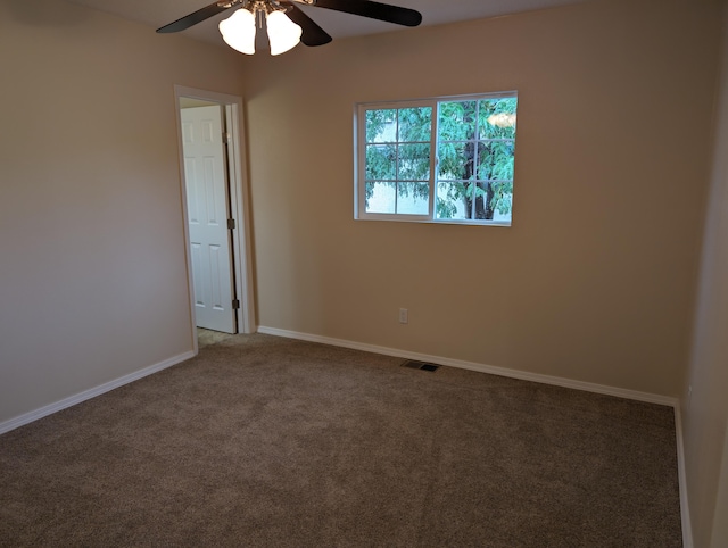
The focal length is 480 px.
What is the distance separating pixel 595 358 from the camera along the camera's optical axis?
126 inches

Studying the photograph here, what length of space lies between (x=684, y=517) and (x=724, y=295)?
0.97m

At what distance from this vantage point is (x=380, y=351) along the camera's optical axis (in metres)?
3.98

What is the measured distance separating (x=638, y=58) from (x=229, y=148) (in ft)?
10.2

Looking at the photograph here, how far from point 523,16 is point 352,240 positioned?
77.0 inches

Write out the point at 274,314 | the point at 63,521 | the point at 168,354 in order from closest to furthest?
the point at 63,521
the point at 168,354
the point at 274,314

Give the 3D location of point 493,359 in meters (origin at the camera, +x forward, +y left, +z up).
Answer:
(3.54, -0.95, -0.63)

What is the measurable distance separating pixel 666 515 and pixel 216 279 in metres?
3.75

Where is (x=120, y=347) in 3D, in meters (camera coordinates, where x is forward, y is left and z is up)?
(3.37, 1.70, -0.51)

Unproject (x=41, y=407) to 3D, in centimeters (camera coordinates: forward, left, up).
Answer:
(293, 195, -81)

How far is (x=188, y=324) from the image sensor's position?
388cm

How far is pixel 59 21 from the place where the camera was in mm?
2828

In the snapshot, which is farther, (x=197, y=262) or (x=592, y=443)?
(x=197, y=262)

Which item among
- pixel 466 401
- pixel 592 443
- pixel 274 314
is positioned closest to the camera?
pixel 592 443

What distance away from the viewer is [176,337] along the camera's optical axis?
3.80 m

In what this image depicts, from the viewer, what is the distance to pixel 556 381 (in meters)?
3.34

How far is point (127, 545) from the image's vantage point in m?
1.88

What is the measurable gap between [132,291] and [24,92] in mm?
1373

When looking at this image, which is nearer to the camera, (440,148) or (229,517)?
(229,517)

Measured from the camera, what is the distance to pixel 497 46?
316 cm

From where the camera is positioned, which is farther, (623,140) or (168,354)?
(168,354)

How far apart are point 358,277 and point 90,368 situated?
79.5 inches

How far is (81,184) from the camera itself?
3.03 m
